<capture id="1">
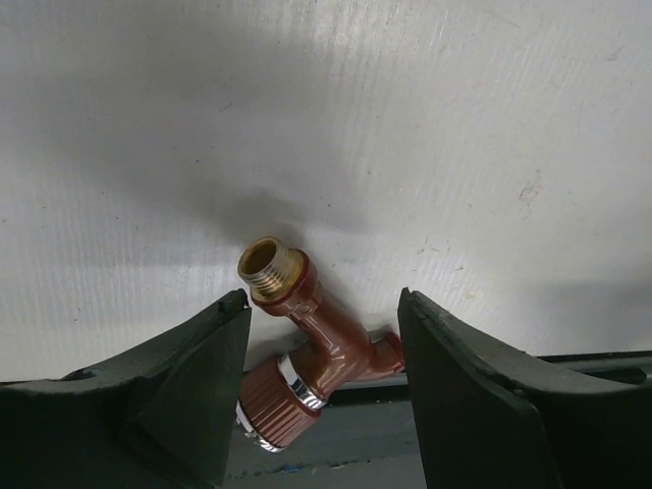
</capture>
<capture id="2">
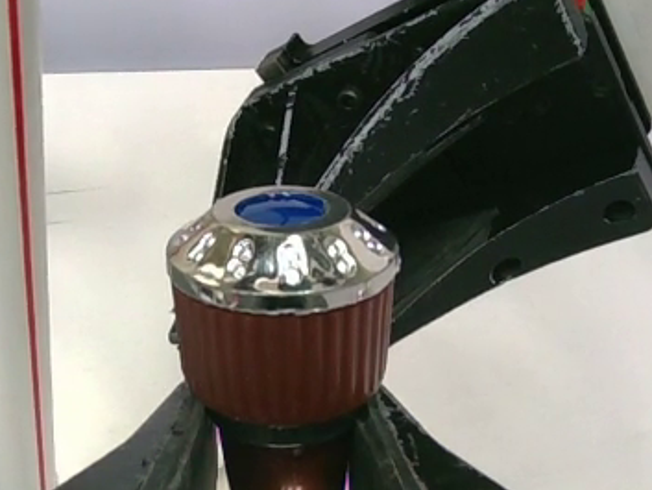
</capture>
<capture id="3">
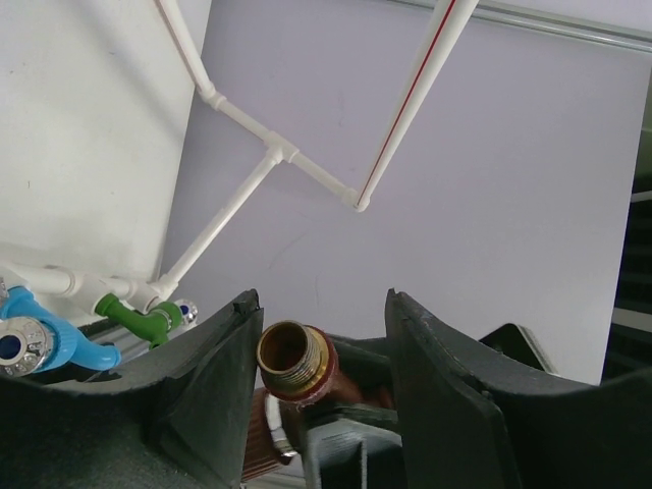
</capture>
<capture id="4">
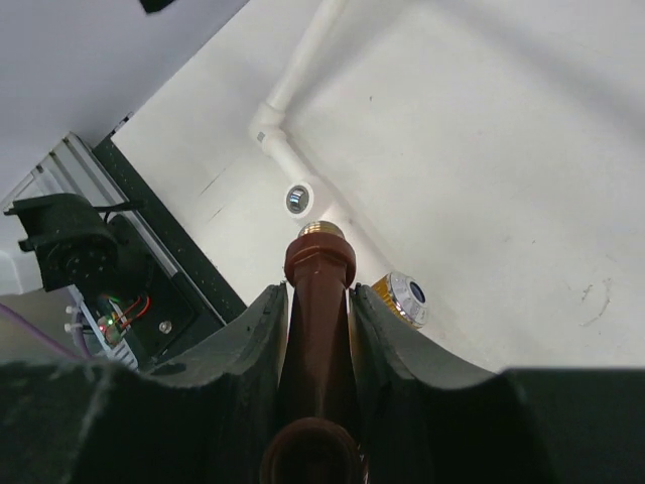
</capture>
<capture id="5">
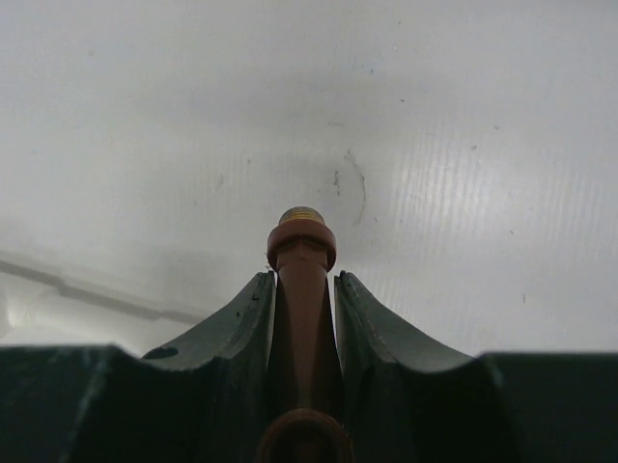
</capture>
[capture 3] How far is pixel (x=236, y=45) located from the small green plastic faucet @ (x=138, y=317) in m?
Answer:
0.598 meters
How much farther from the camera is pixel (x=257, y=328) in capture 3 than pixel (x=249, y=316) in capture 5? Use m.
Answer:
0.041 meters
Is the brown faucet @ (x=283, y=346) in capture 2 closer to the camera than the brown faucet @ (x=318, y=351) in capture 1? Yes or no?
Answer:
Yes
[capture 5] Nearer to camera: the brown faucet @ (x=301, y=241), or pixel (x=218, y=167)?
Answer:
The brown faucet @ (x=301, y=241)
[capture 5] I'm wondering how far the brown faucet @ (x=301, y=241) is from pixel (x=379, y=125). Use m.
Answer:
0.123 meters
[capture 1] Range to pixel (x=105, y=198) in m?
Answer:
0.134 meters
